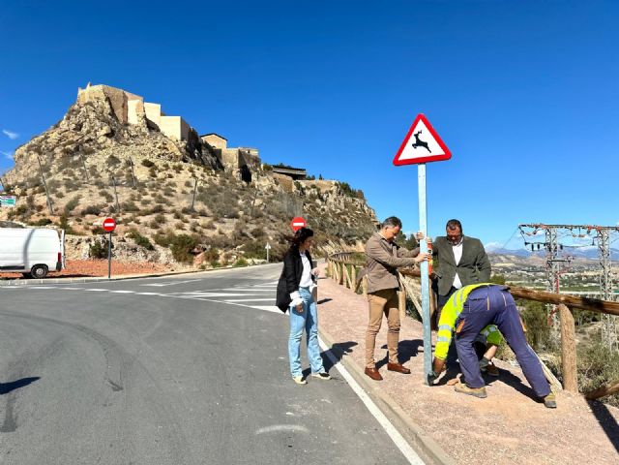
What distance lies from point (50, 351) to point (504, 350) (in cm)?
721

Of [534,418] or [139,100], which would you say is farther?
[139,100]

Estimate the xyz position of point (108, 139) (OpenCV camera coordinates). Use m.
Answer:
(-27.32, -12.71, 57.09)

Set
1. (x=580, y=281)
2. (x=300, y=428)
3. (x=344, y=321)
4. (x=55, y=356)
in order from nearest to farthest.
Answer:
(x=300, y=428)
(x=55, y=356)
(x=344, y=321)
(x=580, y=281)

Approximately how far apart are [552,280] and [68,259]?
3638 centimetres

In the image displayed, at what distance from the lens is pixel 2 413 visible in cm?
402

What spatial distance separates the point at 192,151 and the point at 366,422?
67.1 meters

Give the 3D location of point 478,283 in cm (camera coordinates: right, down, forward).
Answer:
(204, 61, 506)

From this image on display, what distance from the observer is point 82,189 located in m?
44.7

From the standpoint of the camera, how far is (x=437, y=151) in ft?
15.7

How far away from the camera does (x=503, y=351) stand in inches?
274

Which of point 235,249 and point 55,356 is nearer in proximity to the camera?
point 55,356

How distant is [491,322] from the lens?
4512 millimetres

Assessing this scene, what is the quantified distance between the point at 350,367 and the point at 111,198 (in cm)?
4259

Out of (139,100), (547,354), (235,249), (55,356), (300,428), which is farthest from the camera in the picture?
(139,100)

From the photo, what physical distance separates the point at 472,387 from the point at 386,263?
1637 millimetres

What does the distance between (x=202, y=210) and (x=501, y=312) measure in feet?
138

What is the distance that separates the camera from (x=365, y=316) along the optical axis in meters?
10.2

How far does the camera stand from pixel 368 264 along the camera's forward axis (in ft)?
17.9

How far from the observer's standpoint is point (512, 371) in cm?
569

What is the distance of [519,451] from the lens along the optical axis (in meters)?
3.32

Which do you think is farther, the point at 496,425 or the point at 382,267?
the point at 382,267

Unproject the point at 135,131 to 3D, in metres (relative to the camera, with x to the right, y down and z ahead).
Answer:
(-25.35, -14.76, 61.25)
